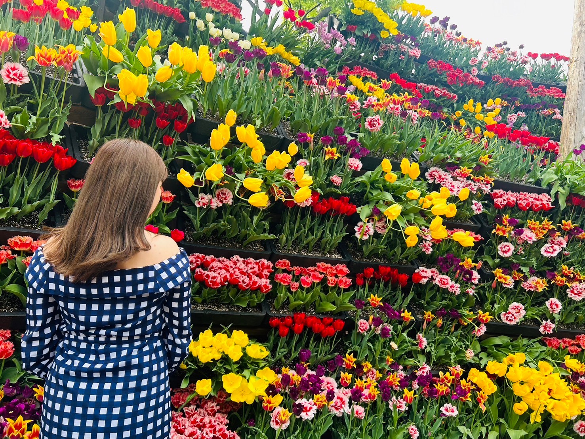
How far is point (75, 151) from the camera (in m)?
2.376
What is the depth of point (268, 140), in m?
2.943
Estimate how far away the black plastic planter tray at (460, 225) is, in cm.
335.7
